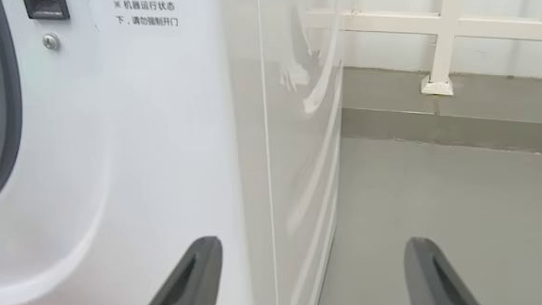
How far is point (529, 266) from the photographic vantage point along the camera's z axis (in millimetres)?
719

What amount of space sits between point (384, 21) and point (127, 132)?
39.00 inches

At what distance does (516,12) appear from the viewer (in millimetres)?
1094

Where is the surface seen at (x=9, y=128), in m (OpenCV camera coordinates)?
(-0.163, -0.014, 0.301)

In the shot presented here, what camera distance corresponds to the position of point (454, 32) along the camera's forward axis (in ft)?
3.572

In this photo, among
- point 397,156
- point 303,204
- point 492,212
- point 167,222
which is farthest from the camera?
point 397,156

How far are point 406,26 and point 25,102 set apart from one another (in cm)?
99.1

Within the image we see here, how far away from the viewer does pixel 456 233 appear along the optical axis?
802 millimetres

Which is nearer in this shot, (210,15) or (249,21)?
(210,15)

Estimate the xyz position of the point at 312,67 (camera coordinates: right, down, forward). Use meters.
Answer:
(0.039, -0.077, 0.435)

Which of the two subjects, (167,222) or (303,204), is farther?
(303,204)

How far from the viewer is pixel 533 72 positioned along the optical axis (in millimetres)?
1197

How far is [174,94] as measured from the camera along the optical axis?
0.774 feet

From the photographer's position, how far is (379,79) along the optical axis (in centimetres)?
125.2

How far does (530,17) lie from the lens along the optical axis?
1.093m

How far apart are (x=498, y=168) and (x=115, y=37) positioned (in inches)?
37.45

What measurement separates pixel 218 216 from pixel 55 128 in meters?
0.115

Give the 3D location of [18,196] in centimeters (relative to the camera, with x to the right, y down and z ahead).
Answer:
(-17.8, 3.2, 33.3)

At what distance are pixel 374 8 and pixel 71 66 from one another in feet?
3.343

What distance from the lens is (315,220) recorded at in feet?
1.822

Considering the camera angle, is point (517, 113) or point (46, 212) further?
point (517, 113)

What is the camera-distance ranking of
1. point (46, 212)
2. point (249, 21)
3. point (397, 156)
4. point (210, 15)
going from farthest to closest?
1. point (397, 156)
2. point (46, 212)
3. point (249, 21)
4. point (210, 15)

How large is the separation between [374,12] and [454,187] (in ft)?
1.568
